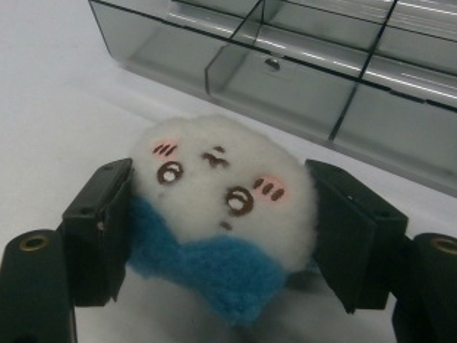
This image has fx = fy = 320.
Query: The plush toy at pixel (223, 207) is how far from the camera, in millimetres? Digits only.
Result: 72
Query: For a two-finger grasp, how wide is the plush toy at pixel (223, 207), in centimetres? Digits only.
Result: 4.9
